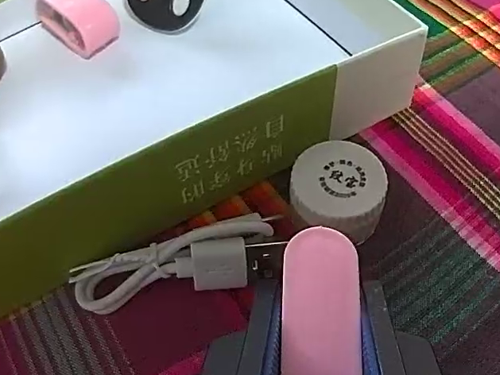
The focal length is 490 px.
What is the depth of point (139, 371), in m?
0.114
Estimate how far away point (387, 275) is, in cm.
13.5
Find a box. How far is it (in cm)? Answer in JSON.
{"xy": [87, 117], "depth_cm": 16.5}
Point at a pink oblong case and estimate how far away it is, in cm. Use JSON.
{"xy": [73, 13], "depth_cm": 17.2}
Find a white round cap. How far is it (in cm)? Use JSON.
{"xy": [339, 188], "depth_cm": 13.0}
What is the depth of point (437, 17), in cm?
21.4
